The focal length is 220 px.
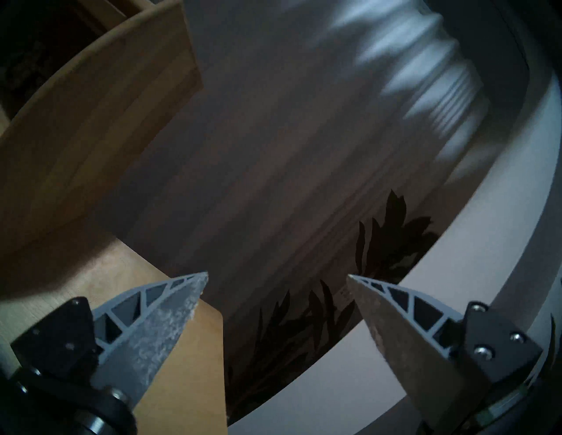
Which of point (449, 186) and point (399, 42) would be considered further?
point (449, 186)

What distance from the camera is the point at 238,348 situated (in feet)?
4.033

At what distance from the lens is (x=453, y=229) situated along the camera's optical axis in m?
0.519

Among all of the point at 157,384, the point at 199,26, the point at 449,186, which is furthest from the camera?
the point at 449,186

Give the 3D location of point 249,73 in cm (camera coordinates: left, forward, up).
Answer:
(13.4, 94.9, 67.3)

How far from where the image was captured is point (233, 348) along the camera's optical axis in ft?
3.987

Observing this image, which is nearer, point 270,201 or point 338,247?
point 270,201

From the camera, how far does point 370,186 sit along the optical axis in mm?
1217

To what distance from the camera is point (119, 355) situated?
0.051 metres

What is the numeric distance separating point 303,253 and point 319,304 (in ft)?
1.086

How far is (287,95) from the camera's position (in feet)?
3.298

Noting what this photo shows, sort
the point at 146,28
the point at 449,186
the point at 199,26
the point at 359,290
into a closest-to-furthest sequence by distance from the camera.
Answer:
the point at 359,290
the point at 146,28
the point at 199,26
the point at 449,186

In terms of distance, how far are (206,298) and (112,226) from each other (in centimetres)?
59.8

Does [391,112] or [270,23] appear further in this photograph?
[391,112]

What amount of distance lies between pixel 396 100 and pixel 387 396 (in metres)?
1.402

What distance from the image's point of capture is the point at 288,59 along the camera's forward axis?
975mm

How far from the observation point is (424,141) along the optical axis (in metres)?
1.259

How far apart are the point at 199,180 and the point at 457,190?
163.4cm

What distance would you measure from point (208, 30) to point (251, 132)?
52.5 centimetres

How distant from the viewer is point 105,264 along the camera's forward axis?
0.370m

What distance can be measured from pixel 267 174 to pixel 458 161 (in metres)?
1.439

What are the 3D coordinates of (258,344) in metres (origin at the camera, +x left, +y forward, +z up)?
(0.096, 1.020, -0.648)

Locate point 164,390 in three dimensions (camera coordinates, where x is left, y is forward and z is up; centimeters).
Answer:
(17.0, 27.0, -26.3)
